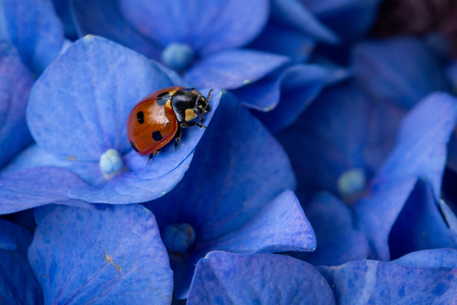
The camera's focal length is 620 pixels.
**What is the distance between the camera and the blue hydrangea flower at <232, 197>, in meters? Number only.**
0.053

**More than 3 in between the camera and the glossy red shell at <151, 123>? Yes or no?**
No

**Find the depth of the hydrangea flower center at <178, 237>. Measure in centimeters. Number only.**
5.1

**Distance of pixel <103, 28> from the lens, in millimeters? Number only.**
61

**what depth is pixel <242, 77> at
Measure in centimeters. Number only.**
5.7

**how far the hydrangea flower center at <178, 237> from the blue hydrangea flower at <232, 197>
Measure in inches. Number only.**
0.2

